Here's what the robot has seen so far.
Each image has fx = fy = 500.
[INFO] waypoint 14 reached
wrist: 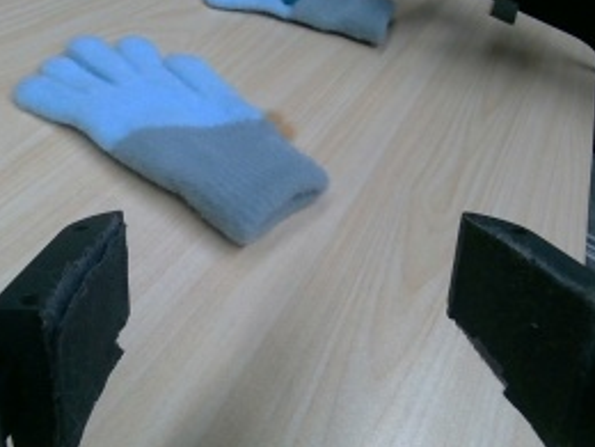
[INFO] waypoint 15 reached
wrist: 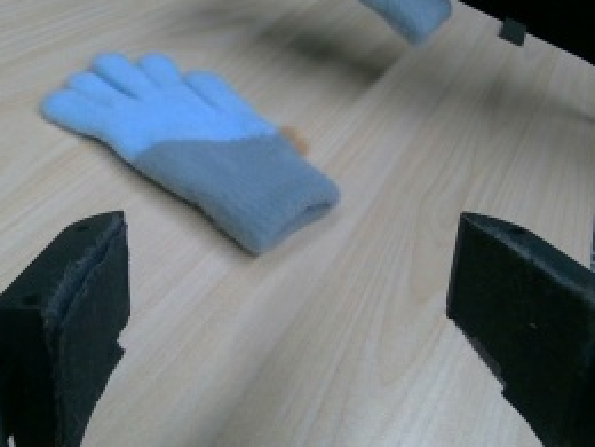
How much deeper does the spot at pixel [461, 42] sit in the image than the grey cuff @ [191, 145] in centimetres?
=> 19.1 centimetres.
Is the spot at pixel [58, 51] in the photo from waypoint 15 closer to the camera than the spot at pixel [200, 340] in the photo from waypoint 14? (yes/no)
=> No.
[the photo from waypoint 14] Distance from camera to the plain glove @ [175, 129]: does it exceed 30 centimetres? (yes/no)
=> No.
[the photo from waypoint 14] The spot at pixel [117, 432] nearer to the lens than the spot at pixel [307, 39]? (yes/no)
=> Yes.
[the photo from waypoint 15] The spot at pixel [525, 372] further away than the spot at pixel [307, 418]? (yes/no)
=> No.
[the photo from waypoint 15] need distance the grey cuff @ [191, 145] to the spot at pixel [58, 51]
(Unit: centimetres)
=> 10.3 centimetres.
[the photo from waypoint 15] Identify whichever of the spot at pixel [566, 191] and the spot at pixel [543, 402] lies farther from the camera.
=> The spot at pixel [566, 191].
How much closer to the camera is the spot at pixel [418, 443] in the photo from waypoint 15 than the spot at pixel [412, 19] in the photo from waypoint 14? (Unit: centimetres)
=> 20.3 centimetres.
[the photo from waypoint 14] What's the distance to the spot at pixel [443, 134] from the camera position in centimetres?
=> 28.1 centimetres.
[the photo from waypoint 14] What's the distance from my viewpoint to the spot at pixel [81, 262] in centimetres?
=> 7.4 centimetres.
